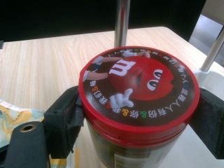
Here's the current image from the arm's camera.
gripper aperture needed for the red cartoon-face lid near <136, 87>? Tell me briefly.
Approximately 35 mm.
